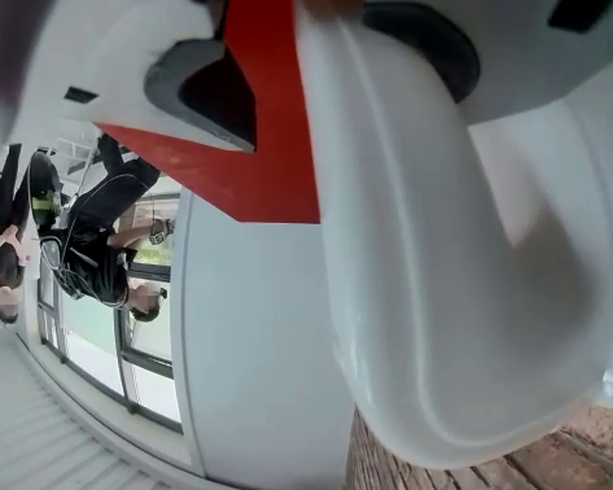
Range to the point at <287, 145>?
about 34.9 cm
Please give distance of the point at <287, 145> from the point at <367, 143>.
about 33.5 cm
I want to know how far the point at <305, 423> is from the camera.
about 92.5 cm
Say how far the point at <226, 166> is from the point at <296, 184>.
about 18.9 cm
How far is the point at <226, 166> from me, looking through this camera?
about 42.3 cm
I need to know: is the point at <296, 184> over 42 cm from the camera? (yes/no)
yes
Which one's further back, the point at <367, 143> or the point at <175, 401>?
the point at <175, 401>
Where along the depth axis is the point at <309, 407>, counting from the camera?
about 93.7 cm
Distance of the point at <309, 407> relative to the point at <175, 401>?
about 131.1 cm
